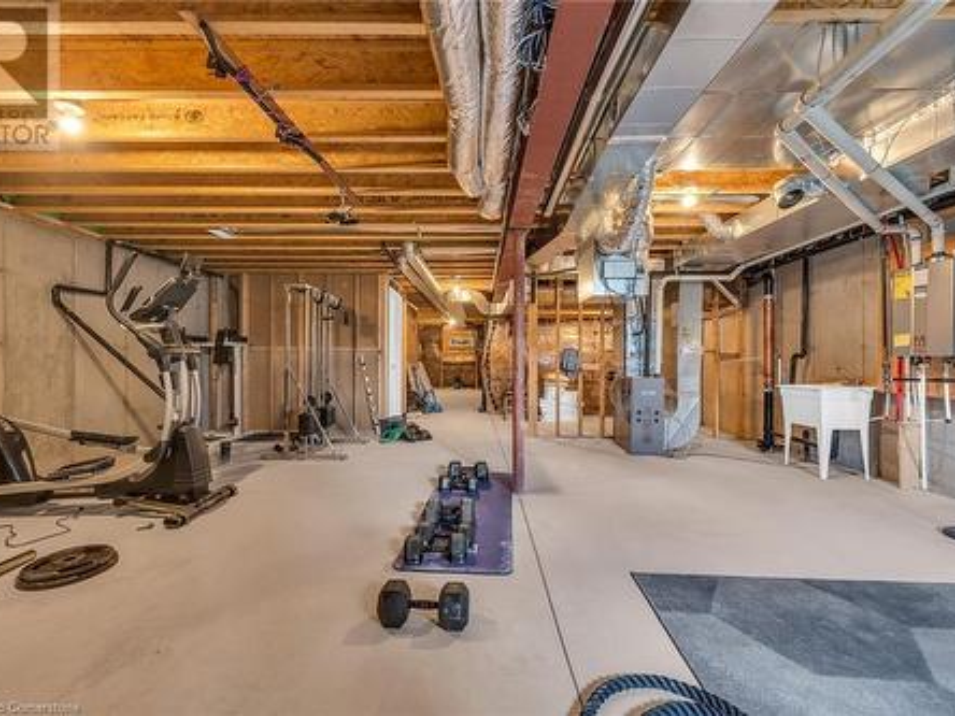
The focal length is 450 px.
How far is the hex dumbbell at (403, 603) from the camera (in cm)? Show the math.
Opposite edges: (376, 603), (469, 607)
Actual size ≈ 37.0 cm
Apparent size = sqrt((469 - 376)^2 + (607 - 603)^2) = 93 px
Distance = focal length * actual size / apparent size = 450 * 37.0 / 93 = 179.0 cm
